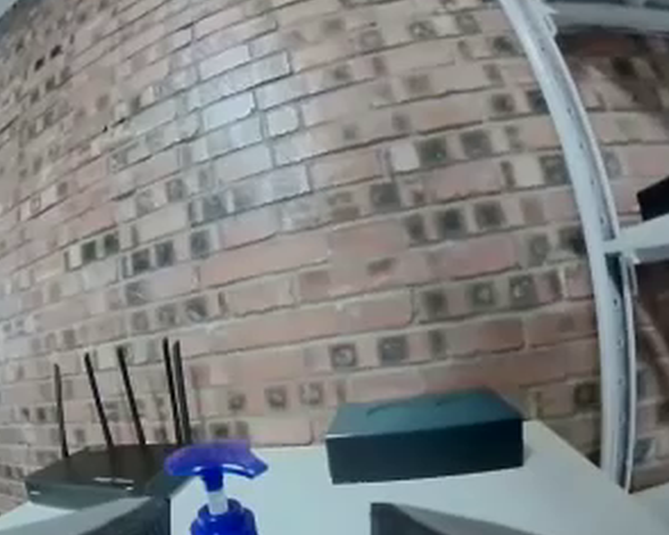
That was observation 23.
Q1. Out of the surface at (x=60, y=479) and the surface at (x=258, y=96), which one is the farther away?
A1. The surface at (x=258, y=96)

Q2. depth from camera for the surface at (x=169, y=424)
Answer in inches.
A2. 22.4 inches

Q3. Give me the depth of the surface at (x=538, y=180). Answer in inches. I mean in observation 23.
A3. 21.3 inches

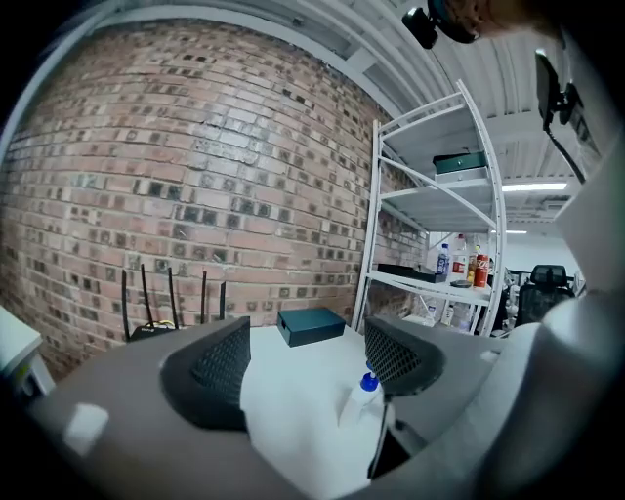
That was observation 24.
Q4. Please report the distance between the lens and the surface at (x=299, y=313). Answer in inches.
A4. 22.1 inches

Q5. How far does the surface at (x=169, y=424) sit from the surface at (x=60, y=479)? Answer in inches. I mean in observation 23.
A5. 9.9 inches

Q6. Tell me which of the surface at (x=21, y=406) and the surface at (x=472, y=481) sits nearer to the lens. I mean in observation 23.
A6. The surface at (x=472, y=481)

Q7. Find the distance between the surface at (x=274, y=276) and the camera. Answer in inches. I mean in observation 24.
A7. 21.7 inches

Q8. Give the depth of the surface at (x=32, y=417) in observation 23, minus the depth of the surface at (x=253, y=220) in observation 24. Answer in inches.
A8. 4.7 inches

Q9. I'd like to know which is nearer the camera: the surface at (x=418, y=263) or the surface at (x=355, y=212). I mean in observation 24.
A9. The surface at (x=355, y=212)

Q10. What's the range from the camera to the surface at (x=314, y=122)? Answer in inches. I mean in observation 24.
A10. 23.4 inches

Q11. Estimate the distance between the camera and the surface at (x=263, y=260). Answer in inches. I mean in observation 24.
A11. 20.7 inches

